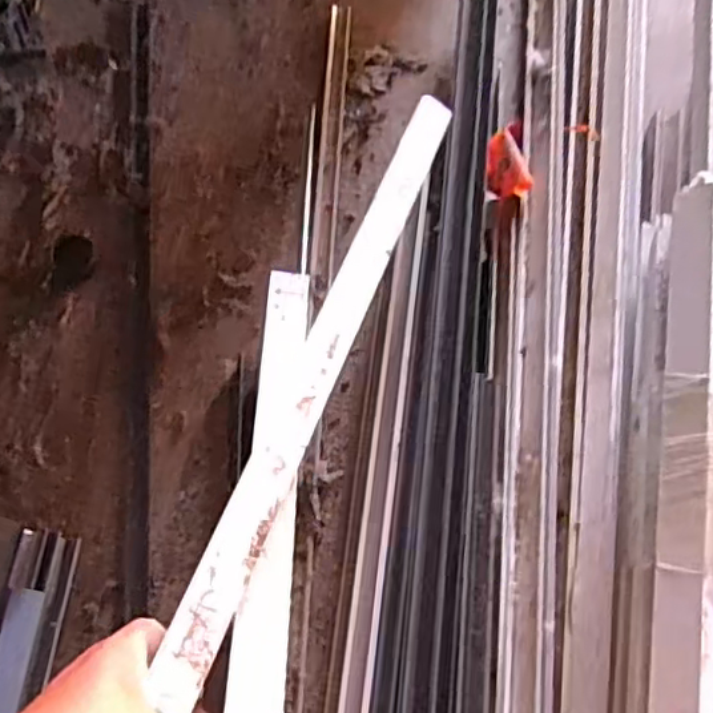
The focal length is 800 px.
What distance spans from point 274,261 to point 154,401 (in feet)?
0.535

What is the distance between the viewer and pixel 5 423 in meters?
0.623

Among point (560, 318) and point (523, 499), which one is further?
point (560, 318)

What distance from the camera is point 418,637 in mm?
544

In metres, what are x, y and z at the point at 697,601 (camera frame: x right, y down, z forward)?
(0.190, 0.139, 0.467)

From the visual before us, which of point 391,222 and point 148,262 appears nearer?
point 391,222

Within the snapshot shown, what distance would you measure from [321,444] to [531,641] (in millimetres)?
211

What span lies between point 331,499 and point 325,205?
0.269 m

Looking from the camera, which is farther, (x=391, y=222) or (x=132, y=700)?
(x=391, y=222)

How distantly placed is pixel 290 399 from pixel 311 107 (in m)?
0.406

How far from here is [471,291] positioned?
66.0 centimetres

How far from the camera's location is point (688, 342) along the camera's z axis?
0.544m

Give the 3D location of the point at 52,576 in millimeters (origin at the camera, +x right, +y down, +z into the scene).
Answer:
(-205, 149, 512)

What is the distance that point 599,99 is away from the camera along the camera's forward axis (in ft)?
2.568

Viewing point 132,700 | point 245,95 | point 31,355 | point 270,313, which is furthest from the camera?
point 245,95

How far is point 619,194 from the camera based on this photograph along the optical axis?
0.727m

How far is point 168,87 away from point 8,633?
1.755 feet

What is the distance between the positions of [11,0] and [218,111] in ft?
0.783

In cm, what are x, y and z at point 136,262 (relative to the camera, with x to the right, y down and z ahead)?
(-19.2, -8.1, 68.5)

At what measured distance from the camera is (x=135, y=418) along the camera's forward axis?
24.76 inches

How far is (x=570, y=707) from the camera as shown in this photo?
1.764ft

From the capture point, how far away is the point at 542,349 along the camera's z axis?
65.6 centimetres

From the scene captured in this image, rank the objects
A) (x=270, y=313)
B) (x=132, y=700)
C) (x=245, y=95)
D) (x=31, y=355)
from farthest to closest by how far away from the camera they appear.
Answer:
(x=245, y=95) → (x=31, y=355) → (x=270, y=313) → (x=132, y=700)
